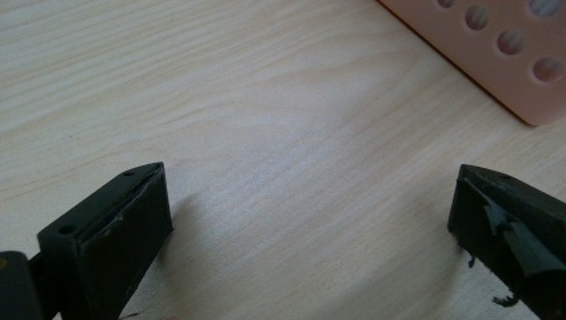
**I want to know how far pixel (256, 206) is from the camera. Answer in centimetres.**
9 centimetres

**Range to the basket at pixel (493, 60) (centimetres)?**
10 centimetres

**does pixel (455, 88) sit further than 21 centimetres away from the lens
True or false?**
False

